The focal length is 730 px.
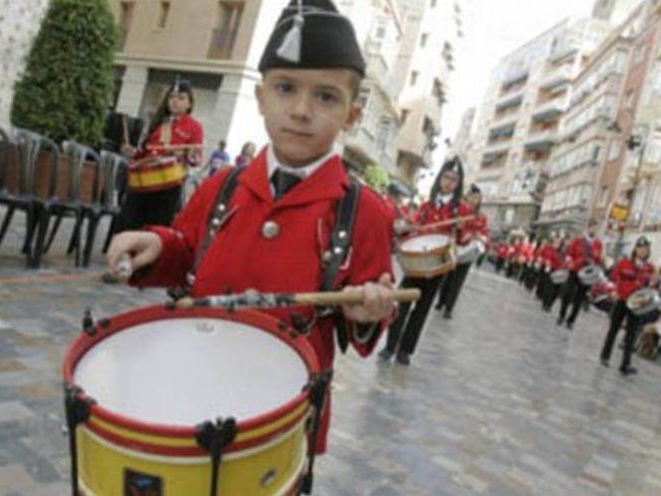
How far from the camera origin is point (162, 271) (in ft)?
6.95

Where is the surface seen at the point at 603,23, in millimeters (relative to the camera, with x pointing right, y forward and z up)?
(28282, 74474, 23259)

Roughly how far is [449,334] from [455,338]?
0.84 feet

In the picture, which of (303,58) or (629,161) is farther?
(629,161)

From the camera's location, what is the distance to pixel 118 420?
1.33m

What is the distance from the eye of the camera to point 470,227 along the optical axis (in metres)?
10.3

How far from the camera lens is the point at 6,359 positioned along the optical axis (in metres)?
4.21

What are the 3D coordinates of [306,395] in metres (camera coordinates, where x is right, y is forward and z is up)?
(-0.05, 1.54, -0.31)

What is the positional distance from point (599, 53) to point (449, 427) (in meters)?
60.8

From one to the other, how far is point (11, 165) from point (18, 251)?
1460 millimetres

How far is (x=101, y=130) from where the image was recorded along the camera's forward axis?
13.8 metres

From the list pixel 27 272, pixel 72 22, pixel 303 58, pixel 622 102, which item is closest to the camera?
pixel 303 58

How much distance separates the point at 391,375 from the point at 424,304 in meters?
0.79

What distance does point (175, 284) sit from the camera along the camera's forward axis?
2206 mm

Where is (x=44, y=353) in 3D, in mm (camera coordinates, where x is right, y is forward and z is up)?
(-1717, 4482, -633)

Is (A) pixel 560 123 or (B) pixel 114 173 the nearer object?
(B) pixel 114 173

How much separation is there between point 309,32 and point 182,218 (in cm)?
68

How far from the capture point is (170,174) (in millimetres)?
6845

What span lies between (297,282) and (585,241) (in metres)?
12.8

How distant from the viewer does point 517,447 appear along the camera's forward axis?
16.6ft

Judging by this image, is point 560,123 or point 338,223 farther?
point 560,123

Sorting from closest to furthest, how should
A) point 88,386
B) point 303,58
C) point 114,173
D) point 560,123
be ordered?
1. point 88,386
2. point 303,58
3. point 114,173
4. point 560,123

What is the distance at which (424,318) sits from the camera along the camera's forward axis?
6.85m
